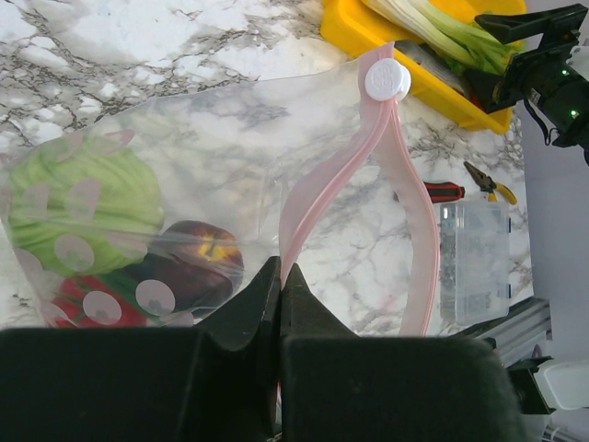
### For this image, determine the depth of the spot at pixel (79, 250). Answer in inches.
10.5 in

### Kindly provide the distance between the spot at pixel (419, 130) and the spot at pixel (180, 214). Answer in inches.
15.7 in

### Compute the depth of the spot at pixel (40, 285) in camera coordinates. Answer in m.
0.292 m

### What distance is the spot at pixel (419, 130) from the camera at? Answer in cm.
57.4 cm

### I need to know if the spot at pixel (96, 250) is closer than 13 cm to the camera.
no

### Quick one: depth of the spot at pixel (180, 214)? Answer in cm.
38.2 cm

